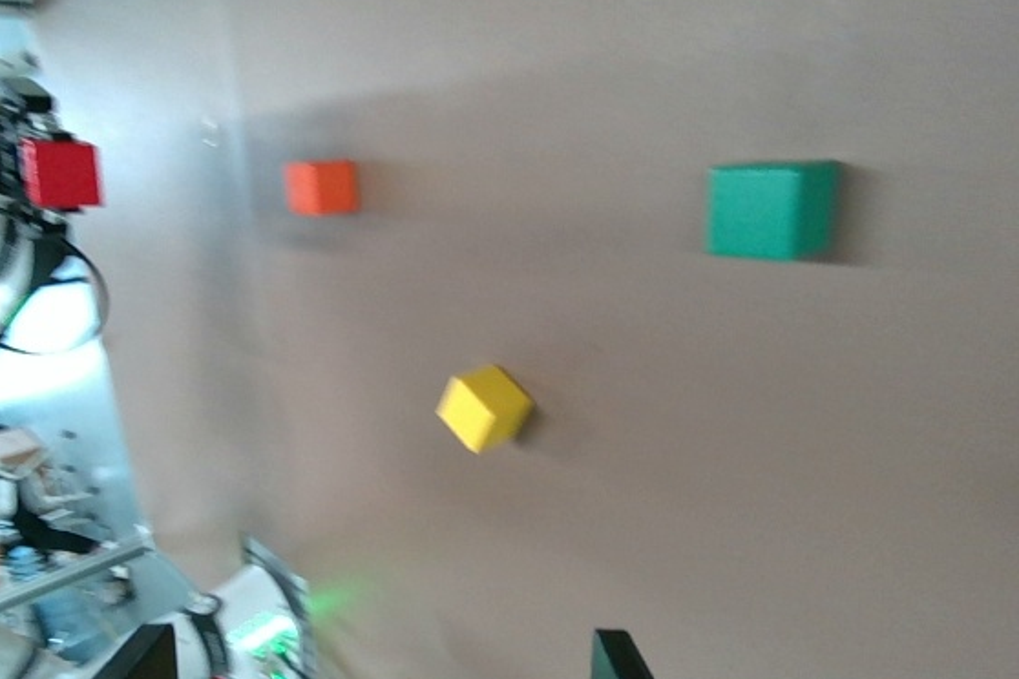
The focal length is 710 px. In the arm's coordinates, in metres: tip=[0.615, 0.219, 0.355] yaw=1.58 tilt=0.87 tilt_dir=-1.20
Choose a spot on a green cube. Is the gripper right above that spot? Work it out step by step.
Green cube: at (773, 210)
Where the gripper would land: (897, 324)
Offset right in the picture ≈ -0.057 m
Offset up in the picture ≈ 0.061 m
Picture right, in the arm's axes = (cos(yaw), sin(yaw)) = (cos(1.58), sin(1.58)) = (-0.009, 1.000)
Picture up, in the arm's axes = (-sin(yaw), cos(yaw)) = (-1.000, -0.009)
Move = offset right × picture right + offset up × picture up = -0.057 × (-0.009, 1.000) + 0.061 × (-1.000, -0.009) = (-0.060, -0.058) m
Goal = tip + move = (0.615, 0.219) + (-0.060, -0.058) = (0.555, 0.161) m
Distance to move = √((-0.060)² + (-0.058)²) = 0.083 m
Lined up (within 0.02 m)? 0.083 ≥ 0.02, so no
